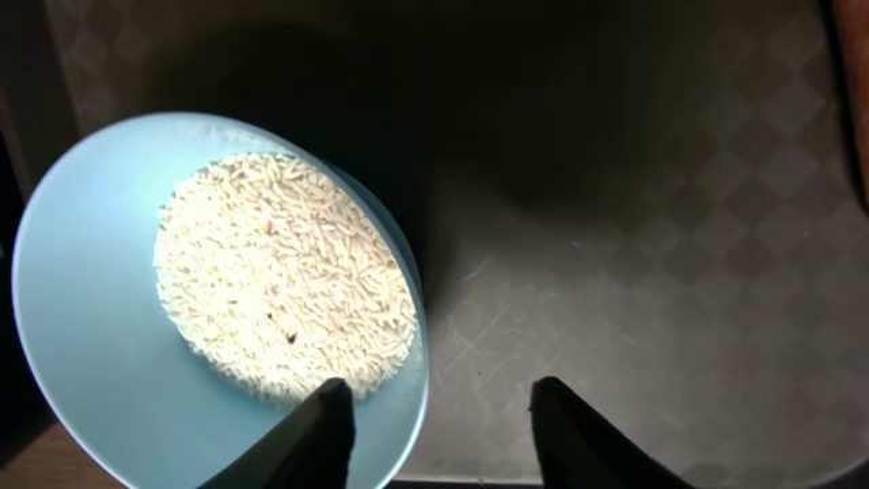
Prompt: In 3D, how far are the fingertips from the bowl located at <82, 287>? Measure in centimeters.
Response: 11.8

